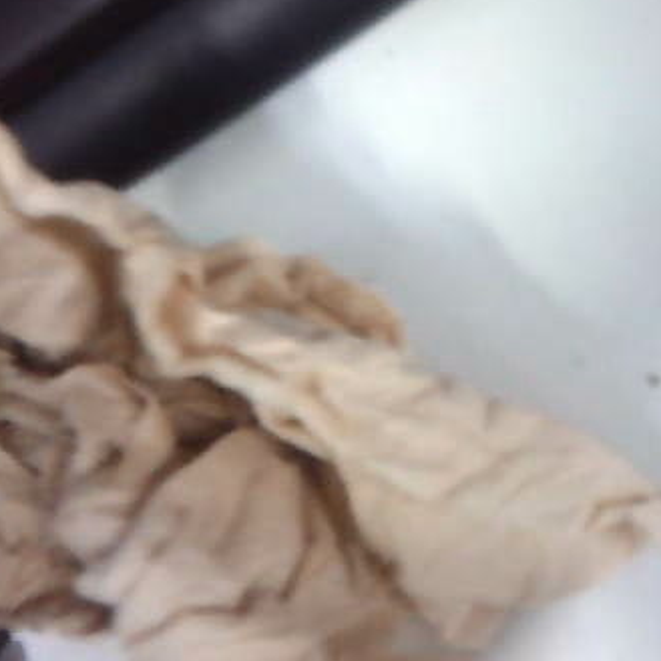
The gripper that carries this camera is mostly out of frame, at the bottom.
shift to point the jaws at the crumpled tan-brown paper ball at (222, 497) ... 1.8 cm left, 0.7 cm up.
the crumpled tan-brown paper ball at (222, 497) approach depth from the jaw tips ... 1.4 cm.
